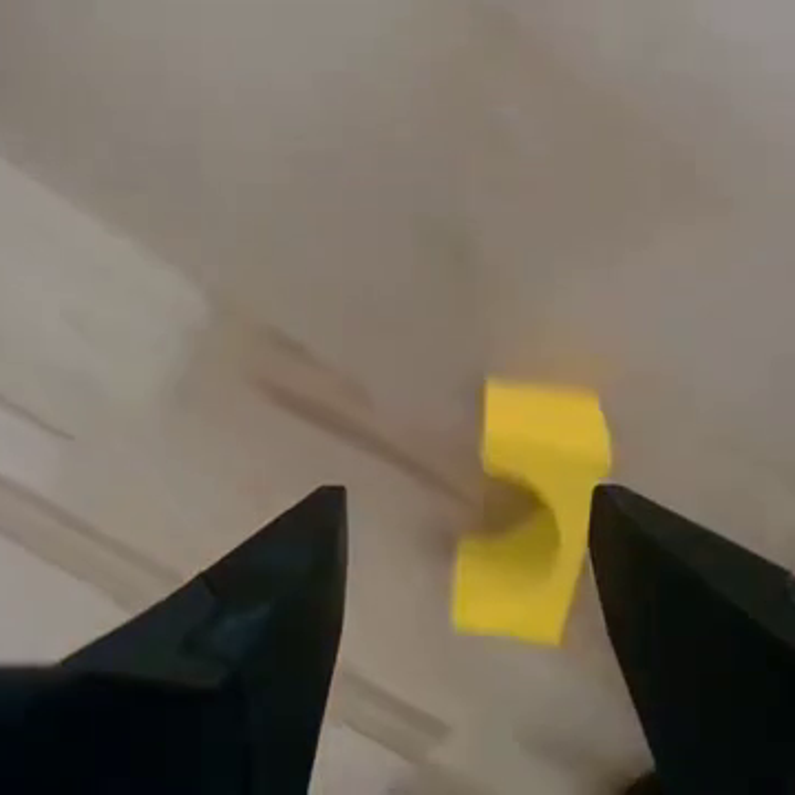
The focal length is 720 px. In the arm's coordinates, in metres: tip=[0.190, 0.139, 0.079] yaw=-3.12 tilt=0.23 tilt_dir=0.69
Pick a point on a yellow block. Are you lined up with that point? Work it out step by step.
Yellow block: pixel (548, 431)
Where the gripper would land: (511, 315)
Gap right in the picture ≈ 0.012 m
Gap up in the picture ≈ -0.020 m
Picture right, in the arm's axes = (cos(yaw), sin(yaw)) = (cos(-3.12), sin(-3.12)) = (-1.000, -0.022)
Picture up, in the arm's axes = (-sin(yaw), cos(yaw)) = (0.022, -1.000)
Move = gap right × picture right + gap up × picture up = 0.012 × (-1.000, -0.022) + (-0.020) × (0.022, -1.000) = (-0.012, 0.020) m
Goal = tip + move = (0.190, 0.139) + (-0.012, 0.020) = (0.178, 0.159) m
Length of the move = √((-0.012)² + 0.020²) = 0.023 m
Lined up (within 0.02 m)? 0.023 ≥ 0.02, so no
